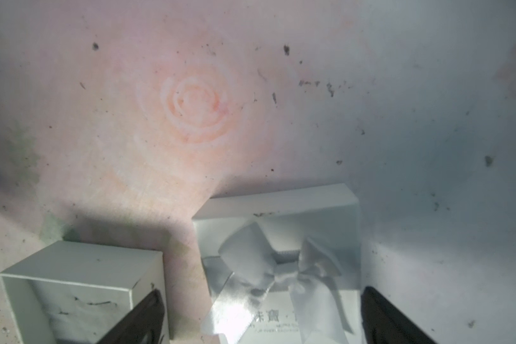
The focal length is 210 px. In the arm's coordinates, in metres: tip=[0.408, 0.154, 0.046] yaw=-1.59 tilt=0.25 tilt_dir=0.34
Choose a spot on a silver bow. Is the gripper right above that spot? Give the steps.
Silver bow: at (233, 317)
Where the gripper would land: (257, 298)
Error right in the picture ≈ -0.012 m
Error up in the picture ≈ -0.010 m
Picture right, in the arm's axes = (cos(yaw), sin(yaw)) = (cos(-1.59), sin(-1.59)) = (-0.019, -1.000)
Picture up, in the arm's axes = (-sin(yaw), cos(yaw)) = (1.000, -0.019)
Move = error right × picture right + error up × picture up = -0.012 × (-0.019, -1.000) + (-0.010) × (1.000, -0.019) = (-0.010, 0.012) m
New position = tip + move = (0.408, 0.154) + (-0.010, 0.012) = (0.398, 0.166) m
Distance to move = √((-0.010)² + 0.012²) = 0.016 m
Lined up (within 0.02 m)? 0.016 < 0.02, so yes
